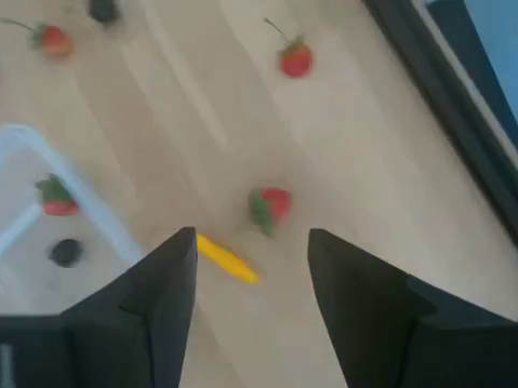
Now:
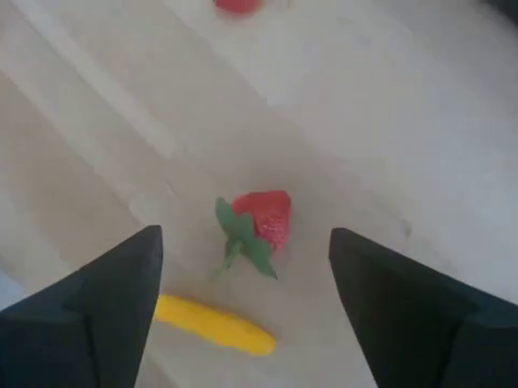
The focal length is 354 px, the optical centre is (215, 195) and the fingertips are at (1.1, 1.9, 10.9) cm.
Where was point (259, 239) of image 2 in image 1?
[269, 216]
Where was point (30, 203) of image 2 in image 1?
[127, 155]
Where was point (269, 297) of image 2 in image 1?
[265, 251]
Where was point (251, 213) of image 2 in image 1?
[267, 198]
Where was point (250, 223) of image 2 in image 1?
[266, 206]
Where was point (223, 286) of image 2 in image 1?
[238, 238]
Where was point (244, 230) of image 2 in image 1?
[261, 207]
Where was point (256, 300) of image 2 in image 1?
[256, 251]
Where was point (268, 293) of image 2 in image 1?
[265, 249]
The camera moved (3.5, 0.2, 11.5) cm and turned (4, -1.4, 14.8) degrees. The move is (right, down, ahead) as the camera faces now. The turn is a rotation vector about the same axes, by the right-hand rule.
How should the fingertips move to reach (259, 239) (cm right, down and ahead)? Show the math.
In image 1: (269, 216)
Lens distortion: small
Corrected for the turn = (269, 216) rotated by (-4, 1.4, -14.8) degrees = (285, 225)
Disparity in x = 285 - 259 = 26 px
Pixels from centre = 285 - 215 = 70 px
Depth = (focal length * move right - pixels from centre * move ahead) / disparity = (354 * 3.5 - 70 * 11.5) / 26 = (1239 - 805) / 26 = 434 / 26 = 16.7 cm
Right of the camera = (x - centre x) * depth / focal length = (259 - 215) * 16.7 / 354 = 2.1 cm
Down from the camera = (y - centre y) * depth / focal length = (239 - 195) * 16.7 / 354 = 2.1 cm
From the fingertips = (right, down, depth) - fingertips = (2.1, 2.1, 16.7) - (1.1, 1.9, 10.9) = (1.0, 0.2, 5.8) cm
Between the fingers? no
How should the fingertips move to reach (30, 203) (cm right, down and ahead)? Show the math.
In image 1: (127, 155)
Lens distortion: small
Corrected for the turn = (127, 155) rotated by (-4, 1.4, -14.8) degrees = (132, 202)
Disparity in x = 132 - 30 = 102 px
Pixels from centre = 132 - 215 = -83 px
Depth = (focal length * move right - pixels from centre * move ahead) / disparity = (354 * 3.5 - (-83) * 11.5) / 102 = (1239 - (-954.5)) / 102 = 2193.5 / 102 = 21.5 cm
Right of the camera = (x - centre x) * depth / focal length = (30 - 215) * 21.5 / 354 = -11.2 cm
Down from the camera = (y - centre y) * depth / focal length = (203 - 195) * 21.5 / 354 = 0.5 cm
From the fingertips = (right, down, depth) - fingertips = (-11.2, 0.5, 21.5) - (1.1, 1.9, 10.9) = (-12.3, -1.4, 10.6) cm
Between the fingers? no
